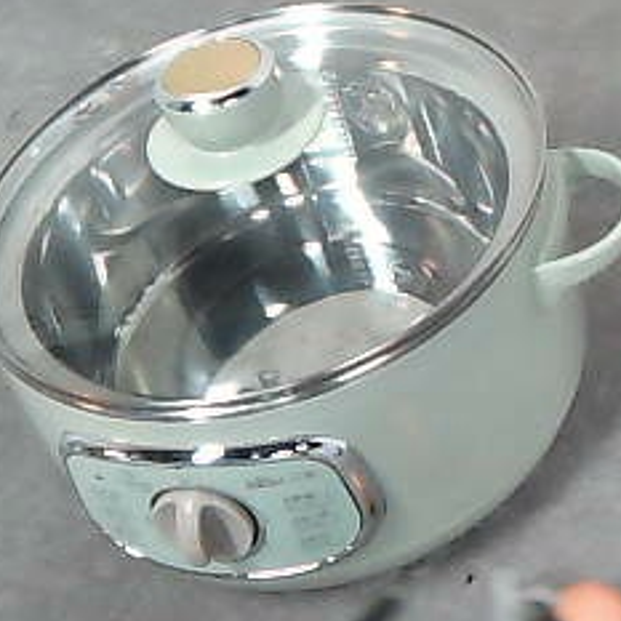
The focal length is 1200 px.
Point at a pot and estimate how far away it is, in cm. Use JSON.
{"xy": [270, 278], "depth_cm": 59.4}
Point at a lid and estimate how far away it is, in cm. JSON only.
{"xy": [265, 206], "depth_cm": 57.1}
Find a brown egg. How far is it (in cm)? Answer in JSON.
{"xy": [595, 611], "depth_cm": 44.9}
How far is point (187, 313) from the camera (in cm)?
57.9
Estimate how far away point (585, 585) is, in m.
0.465
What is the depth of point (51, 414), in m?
0.444
